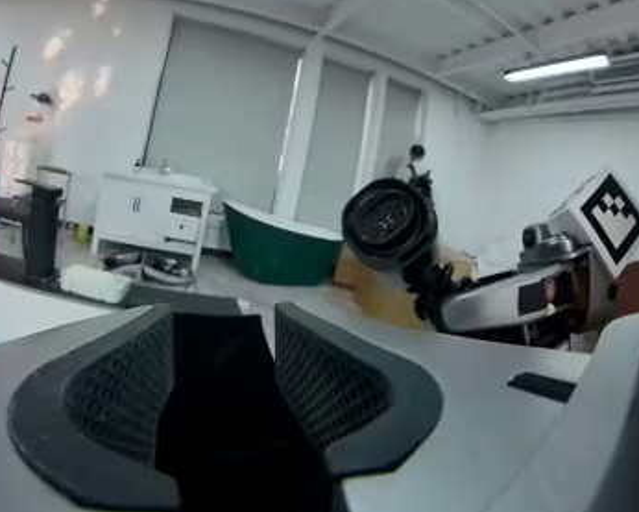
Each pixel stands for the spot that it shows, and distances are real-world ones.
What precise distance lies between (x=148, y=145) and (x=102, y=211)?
3.104 feet

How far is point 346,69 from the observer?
3.15 m

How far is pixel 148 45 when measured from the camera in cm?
192.0

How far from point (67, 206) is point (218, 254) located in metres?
1.73

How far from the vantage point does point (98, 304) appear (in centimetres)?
40.1

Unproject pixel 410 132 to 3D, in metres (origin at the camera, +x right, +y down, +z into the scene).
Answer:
(1.365, -1.645, 3.805)

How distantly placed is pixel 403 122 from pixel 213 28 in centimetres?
281.5

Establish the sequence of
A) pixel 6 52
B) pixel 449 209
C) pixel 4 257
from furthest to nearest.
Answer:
pixel 449 209 → pixel 6 52 → pixel 4 257

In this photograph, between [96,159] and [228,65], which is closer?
[96,159]

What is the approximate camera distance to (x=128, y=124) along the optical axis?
210.9cm

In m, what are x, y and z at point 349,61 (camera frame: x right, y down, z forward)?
(0.527, -2.349, 3.051)

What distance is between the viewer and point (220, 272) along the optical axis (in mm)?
2639

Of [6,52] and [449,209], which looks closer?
[6,52]

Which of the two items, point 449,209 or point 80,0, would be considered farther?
point 449,209

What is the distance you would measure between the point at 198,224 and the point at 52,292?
83.31 inches

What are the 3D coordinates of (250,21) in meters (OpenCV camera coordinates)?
(-0.612, -2.578, 2.338)

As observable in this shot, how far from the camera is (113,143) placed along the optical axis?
2095mm

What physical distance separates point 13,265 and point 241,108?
292.5 centimetres

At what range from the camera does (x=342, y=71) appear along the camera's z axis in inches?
123.27

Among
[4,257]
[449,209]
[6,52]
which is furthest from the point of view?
[449,209]

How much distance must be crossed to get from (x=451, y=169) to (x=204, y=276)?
374.3 cm

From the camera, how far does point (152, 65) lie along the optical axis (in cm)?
201.7

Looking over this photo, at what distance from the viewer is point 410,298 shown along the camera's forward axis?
243.9 centimetres
